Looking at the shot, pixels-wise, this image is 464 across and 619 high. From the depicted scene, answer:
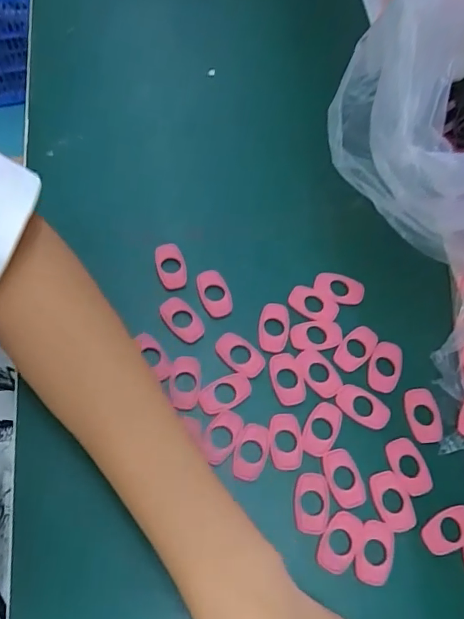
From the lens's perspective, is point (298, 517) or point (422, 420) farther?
point (422, 420)

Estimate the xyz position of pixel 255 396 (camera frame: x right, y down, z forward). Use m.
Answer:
(0.014, 0.054, 0.298)

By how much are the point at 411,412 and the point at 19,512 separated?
0.805 ft

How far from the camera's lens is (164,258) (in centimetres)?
33.2

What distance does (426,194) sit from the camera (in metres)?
0.273

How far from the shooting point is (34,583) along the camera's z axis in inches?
10.59

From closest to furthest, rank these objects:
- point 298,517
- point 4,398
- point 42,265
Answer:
point 42,265 < point 298,517 < point 4,398

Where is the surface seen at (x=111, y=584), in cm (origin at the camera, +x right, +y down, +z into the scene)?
(-6.9, 15.8, 26.6)

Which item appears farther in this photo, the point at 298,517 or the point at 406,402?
the point at 406,402

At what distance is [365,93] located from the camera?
31.8 centimetres

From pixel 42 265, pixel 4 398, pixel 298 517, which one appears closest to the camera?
pixel 42 265

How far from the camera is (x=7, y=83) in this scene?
53.03 inches

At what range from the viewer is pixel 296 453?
11.20 inches

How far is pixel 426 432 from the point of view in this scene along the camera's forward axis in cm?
29.9

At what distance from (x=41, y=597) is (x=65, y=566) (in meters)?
0.022

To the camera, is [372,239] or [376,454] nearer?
[376,454]

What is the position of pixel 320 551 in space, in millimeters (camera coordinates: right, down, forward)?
(48, 132, 264)

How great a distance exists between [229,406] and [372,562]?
0.375ft

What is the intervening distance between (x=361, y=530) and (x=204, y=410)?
0.359 feet

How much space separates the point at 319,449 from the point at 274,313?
89mm

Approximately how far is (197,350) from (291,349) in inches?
2.36

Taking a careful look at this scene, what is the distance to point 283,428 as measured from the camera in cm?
29.0

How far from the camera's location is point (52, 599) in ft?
0.873
